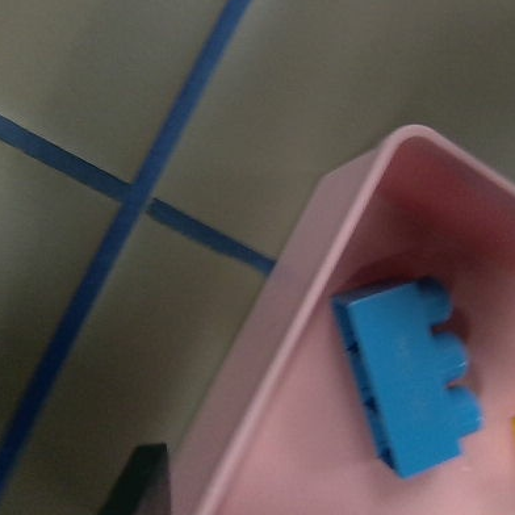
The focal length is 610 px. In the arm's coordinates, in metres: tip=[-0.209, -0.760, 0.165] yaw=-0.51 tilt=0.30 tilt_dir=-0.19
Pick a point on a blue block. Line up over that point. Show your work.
Blue block: pixel (405, 365)
Spot straight below the gripper: (248, 340)
Error right in the image ≈ 0.074 m
Error up in the image ≈ -0.012 m
Image right, in the arm's axes = (cos(yaw), sin(yaw)) = (cos(-0.51), sin(-0.51)) = (0.873, -0.488)
Image up, in the arm's axes = (-sin(yaw), cos(yaw)) = (0.488, 0.873)
Move = error right * image right + error up * image up = 0.074 * (0.873, -0.488) + (-0.012) * (0.488, 0.873) = (0.059, -0.047) m
New position = tip + move = (-0.209, -0.760) + (0.059, -0.047) = (-0.150, -0.807) m
Distance to move = sqrt(0.059^2 + (-0.047)^2) = 0.075 m
Lined up already (within 0.02 m)? 0.075 >= 0.02, so no
